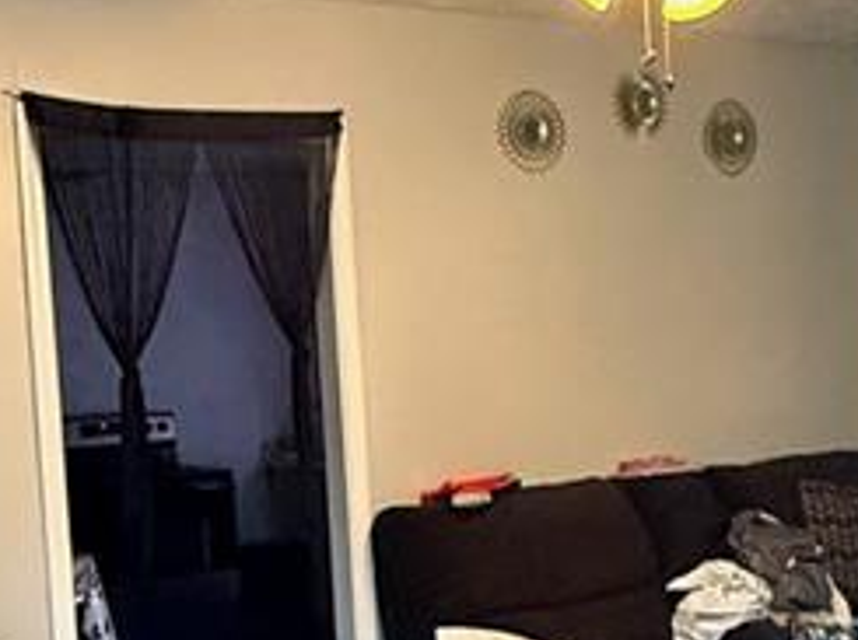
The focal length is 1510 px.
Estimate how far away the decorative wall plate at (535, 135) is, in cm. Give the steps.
Endpoints: (531, 88), (531, 172)
Real size: about 26.6 cm
Size in the image = 172 - 88 = 84 px
Distance = focal length * real size / size in the image = 1510 * 26.6 / 84 = 478.2 cm
